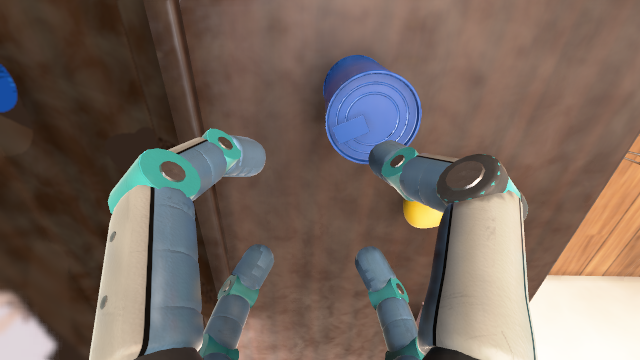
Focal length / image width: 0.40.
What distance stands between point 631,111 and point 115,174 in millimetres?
517

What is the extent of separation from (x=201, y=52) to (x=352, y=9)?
0.152m

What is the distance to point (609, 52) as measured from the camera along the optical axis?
0.267 meters

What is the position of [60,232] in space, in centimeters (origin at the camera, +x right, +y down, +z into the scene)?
(-15.9, 3.2, 16.4)

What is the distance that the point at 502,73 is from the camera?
10.89 inches

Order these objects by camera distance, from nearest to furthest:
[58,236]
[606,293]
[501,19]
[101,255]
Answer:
[58,236]
[101,255]
[501,19]
[606,293]

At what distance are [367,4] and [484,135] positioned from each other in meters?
0.194

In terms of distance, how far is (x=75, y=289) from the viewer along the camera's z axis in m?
0.175

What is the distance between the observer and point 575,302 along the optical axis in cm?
135.7

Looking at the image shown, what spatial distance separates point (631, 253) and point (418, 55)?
2005mm

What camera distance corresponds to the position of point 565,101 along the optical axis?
11.46 inches

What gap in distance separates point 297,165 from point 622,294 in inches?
80.24

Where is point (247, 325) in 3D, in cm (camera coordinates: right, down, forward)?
(-13.3, 26.7, 49.2)

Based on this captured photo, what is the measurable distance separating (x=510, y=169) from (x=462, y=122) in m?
0.096

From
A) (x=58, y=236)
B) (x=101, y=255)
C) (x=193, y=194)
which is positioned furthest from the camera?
(x=101, y=255)

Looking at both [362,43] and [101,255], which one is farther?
[362,43]

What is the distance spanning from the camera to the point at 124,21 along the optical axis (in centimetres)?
21.4

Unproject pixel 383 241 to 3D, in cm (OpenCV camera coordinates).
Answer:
(9.3, 9.0, 39.1)

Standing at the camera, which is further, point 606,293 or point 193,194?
point 606,293

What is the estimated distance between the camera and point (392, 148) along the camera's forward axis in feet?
0.320

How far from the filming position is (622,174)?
118.4 cm

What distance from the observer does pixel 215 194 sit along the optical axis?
344mm

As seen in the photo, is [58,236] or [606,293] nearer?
[58,236]
